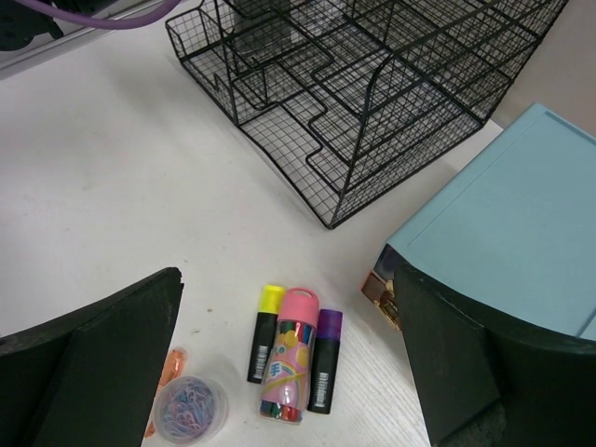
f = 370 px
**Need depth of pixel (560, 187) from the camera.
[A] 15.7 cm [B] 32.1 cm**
[B]

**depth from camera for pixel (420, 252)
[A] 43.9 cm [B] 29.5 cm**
[B]

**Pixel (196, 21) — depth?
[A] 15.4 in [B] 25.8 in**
[B]

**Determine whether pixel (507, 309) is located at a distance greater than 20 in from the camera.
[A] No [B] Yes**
[A]

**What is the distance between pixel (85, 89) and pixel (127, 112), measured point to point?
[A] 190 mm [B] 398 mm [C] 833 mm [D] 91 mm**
[D]

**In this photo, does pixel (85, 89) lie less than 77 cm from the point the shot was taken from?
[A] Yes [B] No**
[A]

